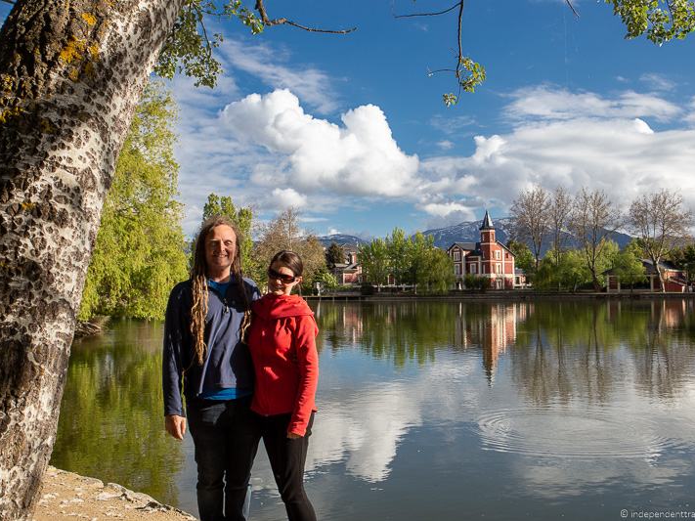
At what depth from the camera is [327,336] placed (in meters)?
23.7

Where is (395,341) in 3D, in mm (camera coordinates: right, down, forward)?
(1594, 2698, 20938)

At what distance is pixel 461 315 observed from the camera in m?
37.2

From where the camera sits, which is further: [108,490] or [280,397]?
[108,490]

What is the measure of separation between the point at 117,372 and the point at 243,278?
39.5 feet

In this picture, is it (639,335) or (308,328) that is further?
(639,335)

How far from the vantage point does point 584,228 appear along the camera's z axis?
62855mm

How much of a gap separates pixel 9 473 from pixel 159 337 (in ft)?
75.1

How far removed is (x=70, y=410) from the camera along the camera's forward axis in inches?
405

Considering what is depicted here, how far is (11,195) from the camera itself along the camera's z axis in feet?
5.87

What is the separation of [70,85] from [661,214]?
67.5 m

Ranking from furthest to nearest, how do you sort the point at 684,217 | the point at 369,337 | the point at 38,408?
the point at 684,217 > the point at 369,337 > the point at 38,408

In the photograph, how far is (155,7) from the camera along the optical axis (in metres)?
2.10

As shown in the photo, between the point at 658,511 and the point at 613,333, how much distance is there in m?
18.1

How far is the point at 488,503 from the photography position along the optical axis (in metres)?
6.06

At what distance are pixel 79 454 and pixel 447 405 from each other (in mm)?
5555

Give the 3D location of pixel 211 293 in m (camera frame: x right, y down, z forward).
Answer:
(-0.68, 0.17, 3.16)

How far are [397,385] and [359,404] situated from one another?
1899mm

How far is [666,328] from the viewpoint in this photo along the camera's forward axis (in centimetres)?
2433

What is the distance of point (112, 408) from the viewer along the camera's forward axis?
10407 millimetres

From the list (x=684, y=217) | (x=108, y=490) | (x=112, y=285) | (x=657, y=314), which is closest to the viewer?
(x=108, y=490)

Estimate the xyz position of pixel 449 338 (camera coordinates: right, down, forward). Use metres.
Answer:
(3.52, 2.71, 21.78)

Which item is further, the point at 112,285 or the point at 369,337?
the point at 369,337
